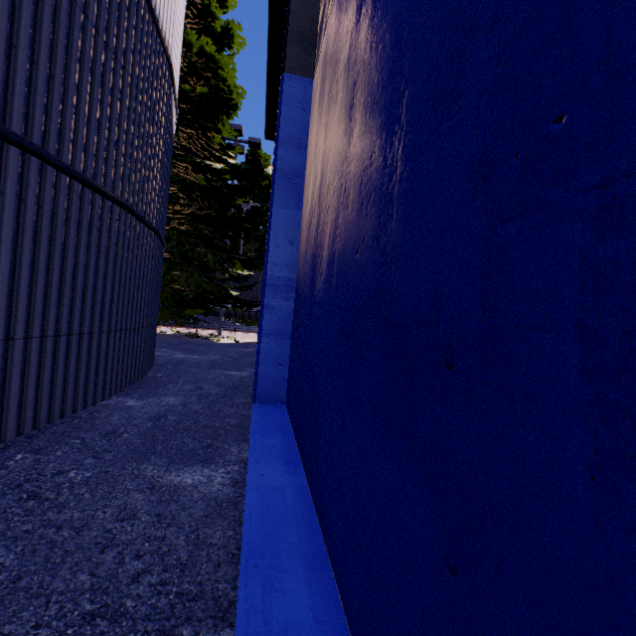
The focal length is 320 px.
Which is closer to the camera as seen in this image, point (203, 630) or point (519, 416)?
point (519, 416)

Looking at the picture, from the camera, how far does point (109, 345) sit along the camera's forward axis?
448cm

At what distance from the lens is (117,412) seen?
4.04 meters

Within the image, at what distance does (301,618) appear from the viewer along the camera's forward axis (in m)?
1.46

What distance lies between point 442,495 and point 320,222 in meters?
2.72

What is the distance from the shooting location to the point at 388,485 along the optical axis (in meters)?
1.16

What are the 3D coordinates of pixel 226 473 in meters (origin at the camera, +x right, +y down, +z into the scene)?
(-0.80, 1.36, 2.78)

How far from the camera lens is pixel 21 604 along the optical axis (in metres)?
1.46

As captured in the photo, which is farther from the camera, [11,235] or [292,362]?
[292,362]

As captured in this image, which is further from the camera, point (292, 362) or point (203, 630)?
point (292, 362)

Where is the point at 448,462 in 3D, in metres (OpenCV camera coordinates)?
(0.34, 0.38, 0.83)

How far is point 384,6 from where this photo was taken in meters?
1.71

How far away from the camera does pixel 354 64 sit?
2281 mm

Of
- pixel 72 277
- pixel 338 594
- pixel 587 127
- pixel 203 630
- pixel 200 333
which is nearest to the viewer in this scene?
pixel 587 127

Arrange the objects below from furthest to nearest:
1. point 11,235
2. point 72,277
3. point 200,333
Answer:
point 200,333, point 72,277, point 11,235

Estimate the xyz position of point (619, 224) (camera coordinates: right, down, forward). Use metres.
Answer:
(0.45, -0.14, 0.47)

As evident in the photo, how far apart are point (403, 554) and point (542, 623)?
53 cm

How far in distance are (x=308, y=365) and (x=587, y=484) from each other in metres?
2.67

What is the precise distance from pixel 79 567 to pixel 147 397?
3.37m

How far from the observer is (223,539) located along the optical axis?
1.99m

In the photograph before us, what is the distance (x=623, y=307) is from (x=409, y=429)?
71 cm

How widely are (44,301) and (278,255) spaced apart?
9.30 ft

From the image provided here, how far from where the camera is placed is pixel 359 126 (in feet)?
6.55
